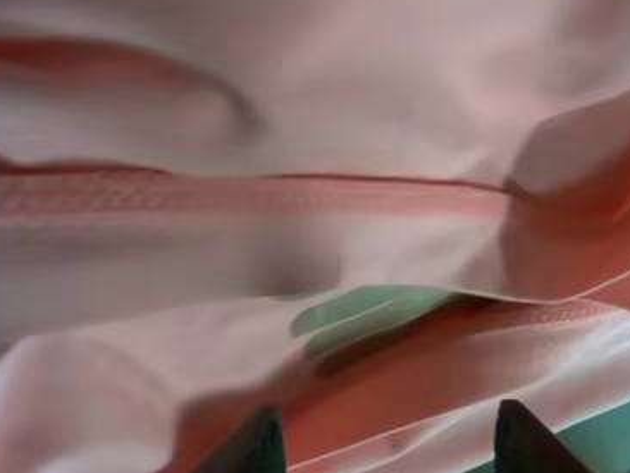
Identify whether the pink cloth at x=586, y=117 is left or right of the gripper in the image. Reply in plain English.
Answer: From the hand's current position, the pink cloth at x=586, y=117 is to the right.
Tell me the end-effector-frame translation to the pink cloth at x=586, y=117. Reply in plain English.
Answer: Measured from the fingertips in the gripper frame, the pink cloth at x=586, y=117 lies 4.1 cm to the right, 4.2 cm up and 4.6 cm forward.
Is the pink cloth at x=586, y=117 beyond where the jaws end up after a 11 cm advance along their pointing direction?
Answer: No.
